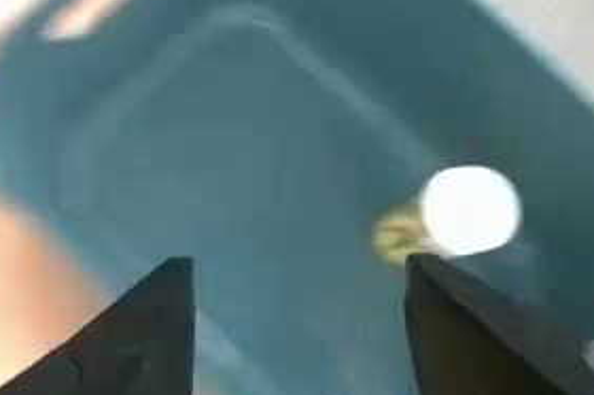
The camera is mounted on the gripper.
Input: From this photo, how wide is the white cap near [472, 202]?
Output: About 2.9cm
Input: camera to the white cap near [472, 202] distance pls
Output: About 20.5cm
